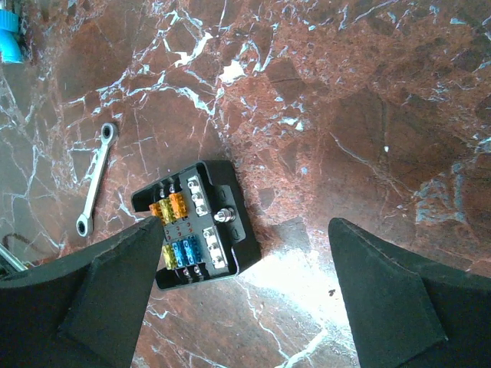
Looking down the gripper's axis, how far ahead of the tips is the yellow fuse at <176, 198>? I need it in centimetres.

~5.6 cm

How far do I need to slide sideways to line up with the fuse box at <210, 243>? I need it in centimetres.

left 2.2 cm

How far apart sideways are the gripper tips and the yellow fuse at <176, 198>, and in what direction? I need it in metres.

left 0.047 m

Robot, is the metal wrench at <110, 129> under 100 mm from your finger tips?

no

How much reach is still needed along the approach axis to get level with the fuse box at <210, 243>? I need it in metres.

~0.028 m

